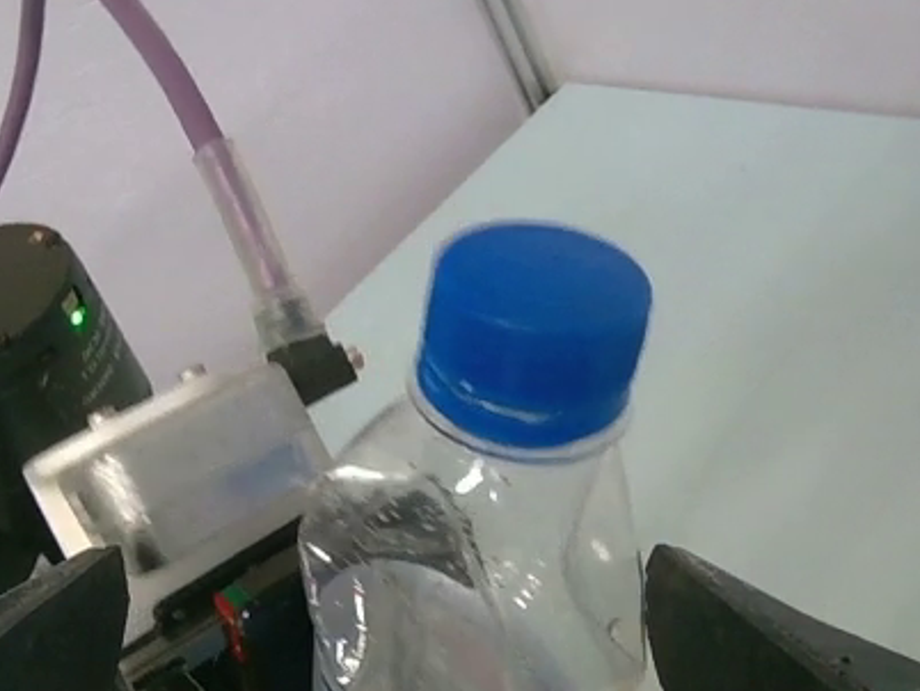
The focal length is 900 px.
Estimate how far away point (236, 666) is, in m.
0.204
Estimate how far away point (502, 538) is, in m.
0.135
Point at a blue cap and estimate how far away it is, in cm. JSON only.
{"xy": [536, 330], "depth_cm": 10.6}
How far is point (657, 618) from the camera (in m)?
0.143
